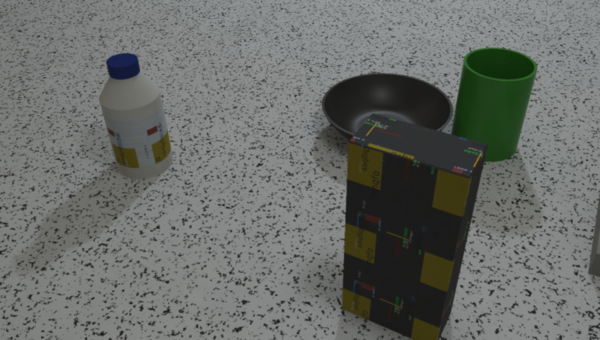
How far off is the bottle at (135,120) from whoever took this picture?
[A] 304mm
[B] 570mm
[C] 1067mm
B
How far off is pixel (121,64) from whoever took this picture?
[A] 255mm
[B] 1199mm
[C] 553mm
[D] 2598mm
C
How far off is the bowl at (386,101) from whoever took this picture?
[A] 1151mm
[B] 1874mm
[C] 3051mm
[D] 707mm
D
